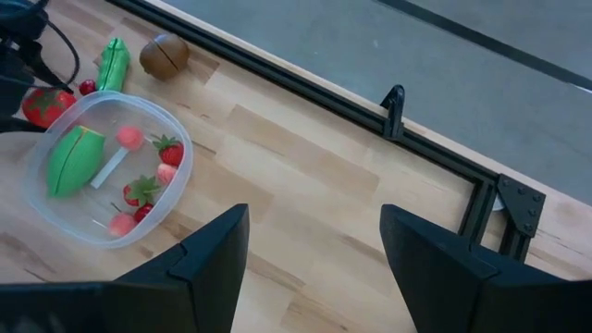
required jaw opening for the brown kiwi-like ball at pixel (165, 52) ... 6.5 centimetres
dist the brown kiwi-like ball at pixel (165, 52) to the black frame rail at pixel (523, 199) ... 49.0 centimetres
